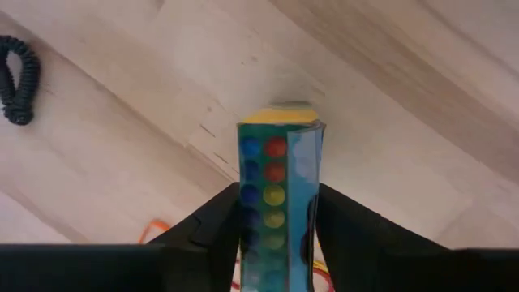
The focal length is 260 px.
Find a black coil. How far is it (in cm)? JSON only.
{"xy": [19, 96], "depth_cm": 19.7}
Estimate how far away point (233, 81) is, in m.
0.179
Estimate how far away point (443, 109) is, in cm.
16.3
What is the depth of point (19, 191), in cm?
22.8
